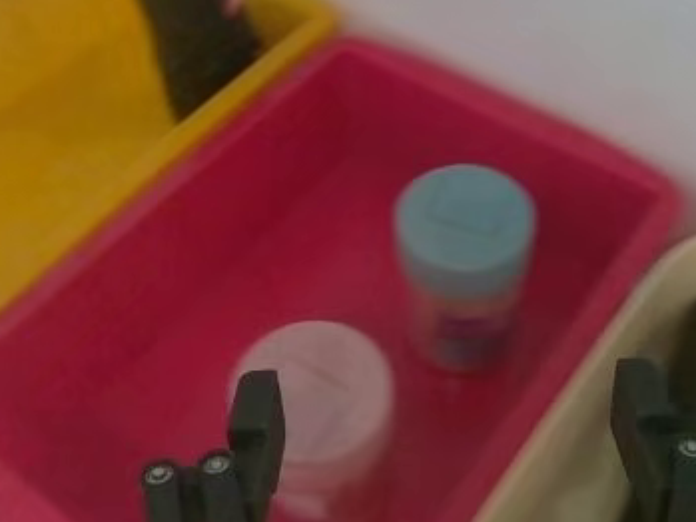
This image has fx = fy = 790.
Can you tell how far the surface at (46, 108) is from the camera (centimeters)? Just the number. 45.0
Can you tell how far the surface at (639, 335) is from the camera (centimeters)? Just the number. 28.4
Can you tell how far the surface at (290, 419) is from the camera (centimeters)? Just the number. 24.1
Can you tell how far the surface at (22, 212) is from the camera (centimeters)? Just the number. 40.9
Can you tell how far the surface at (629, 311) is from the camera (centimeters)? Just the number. 26.2
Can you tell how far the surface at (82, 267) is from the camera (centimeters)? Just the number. 30.1
